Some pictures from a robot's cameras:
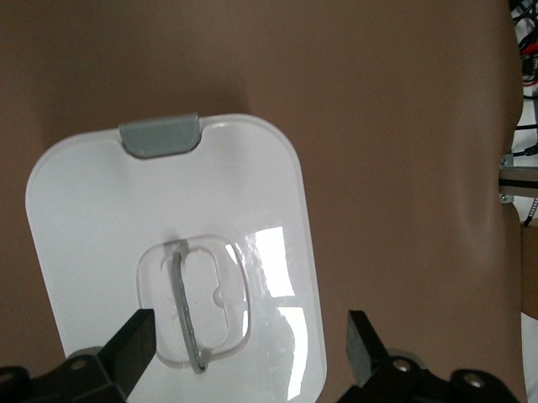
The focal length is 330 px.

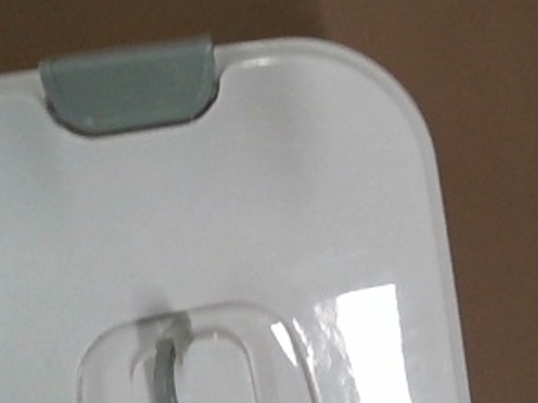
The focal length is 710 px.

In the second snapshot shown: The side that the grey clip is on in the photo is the left.
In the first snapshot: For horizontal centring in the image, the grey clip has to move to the right.
